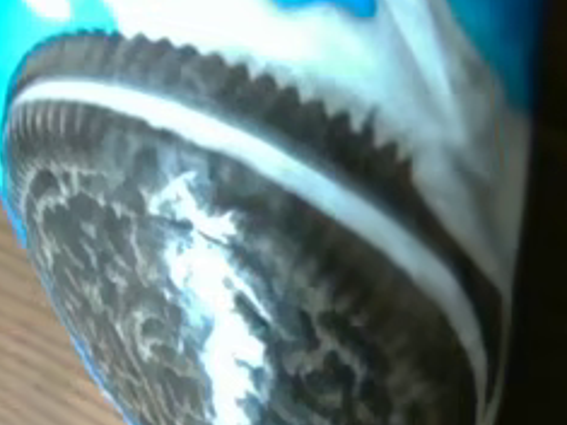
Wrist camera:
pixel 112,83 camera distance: 0.061 meters
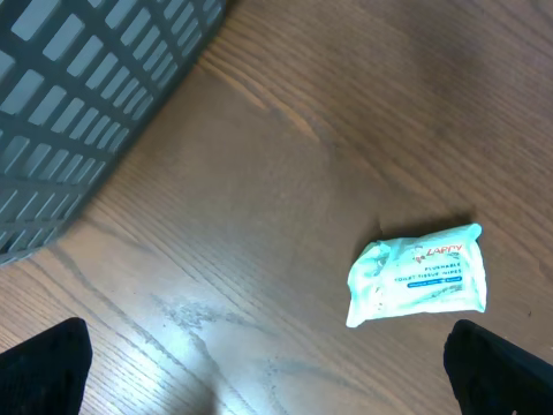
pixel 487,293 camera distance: 0.363 meters
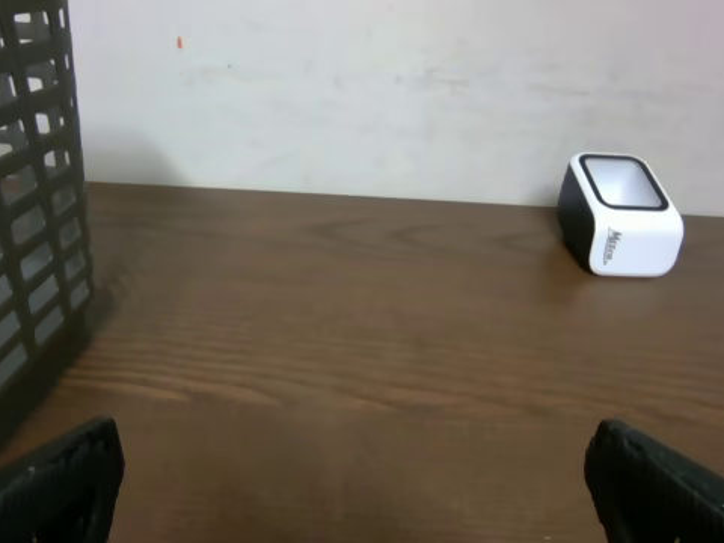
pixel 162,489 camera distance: 0.262 meters
